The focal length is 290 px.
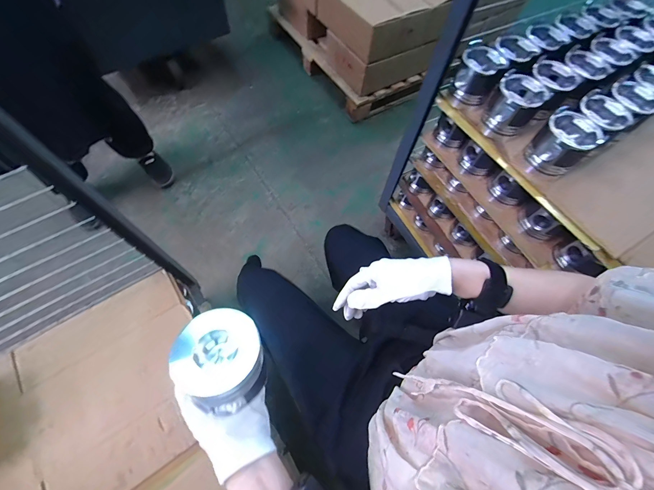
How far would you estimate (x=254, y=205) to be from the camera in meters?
1.347

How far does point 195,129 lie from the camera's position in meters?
1.497

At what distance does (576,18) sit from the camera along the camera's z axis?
0.695 m

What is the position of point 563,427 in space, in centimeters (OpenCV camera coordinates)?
(14.7, 11.4, 17.8)

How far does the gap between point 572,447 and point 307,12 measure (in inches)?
75.33

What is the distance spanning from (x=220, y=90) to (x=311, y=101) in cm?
60.3

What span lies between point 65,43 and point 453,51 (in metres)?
0.967

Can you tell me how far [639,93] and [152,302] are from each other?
4.074 ft

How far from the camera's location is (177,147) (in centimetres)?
147.2

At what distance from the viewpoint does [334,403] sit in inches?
19.12

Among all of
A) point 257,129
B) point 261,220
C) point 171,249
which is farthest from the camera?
point 257,129

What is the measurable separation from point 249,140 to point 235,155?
115 millimetres

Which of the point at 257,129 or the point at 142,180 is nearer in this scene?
the point at 142,180

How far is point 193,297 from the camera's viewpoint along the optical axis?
3.012ft

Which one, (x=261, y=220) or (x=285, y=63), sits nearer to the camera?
(x=261, y=220)

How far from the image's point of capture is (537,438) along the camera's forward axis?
0.643ft

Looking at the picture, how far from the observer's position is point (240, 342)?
0.357m

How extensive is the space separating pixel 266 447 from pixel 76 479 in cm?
62.1

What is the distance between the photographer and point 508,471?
17.3cm

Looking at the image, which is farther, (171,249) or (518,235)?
(171,249)

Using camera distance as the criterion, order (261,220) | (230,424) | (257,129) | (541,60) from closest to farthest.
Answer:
1. (230,424)
2. (541,60)
3. (261,220)
4. (257,129)

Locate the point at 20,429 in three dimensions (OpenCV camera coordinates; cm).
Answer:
(-69.8, 42.2, 65.1)

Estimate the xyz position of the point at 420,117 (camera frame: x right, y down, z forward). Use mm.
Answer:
(268, -367, 821)
